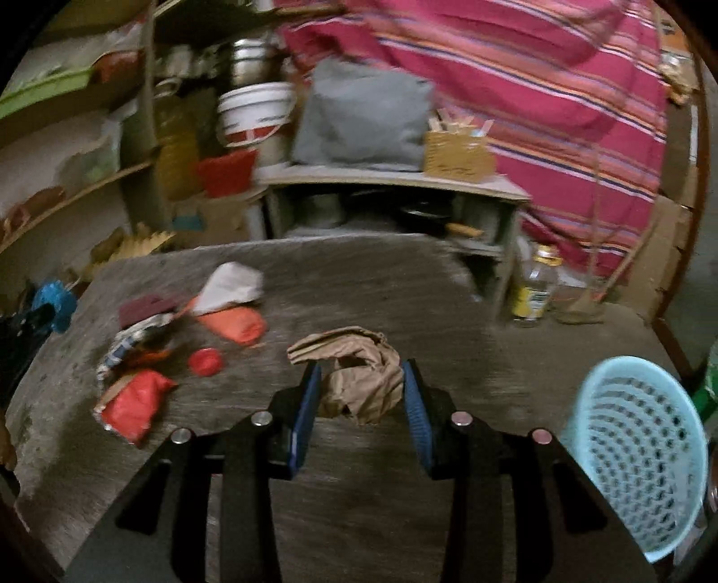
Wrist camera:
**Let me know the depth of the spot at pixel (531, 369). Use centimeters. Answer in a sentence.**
It's about 82.6 cm away.

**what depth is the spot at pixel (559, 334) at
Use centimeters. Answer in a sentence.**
I'd say 93.6 cm.

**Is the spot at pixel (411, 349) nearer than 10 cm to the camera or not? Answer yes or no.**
No

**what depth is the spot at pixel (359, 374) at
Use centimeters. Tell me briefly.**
Somewhere near 11.0 cm.

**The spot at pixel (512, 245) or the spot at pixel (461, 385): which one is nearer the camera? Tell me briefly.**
Looks like the spot at pixel (461, 385).

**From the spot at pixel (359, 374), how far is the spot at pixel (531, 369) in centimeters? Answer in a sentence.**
I get 96.9 cm.

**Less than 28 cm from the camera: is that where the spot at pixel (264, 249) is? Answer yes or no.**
No

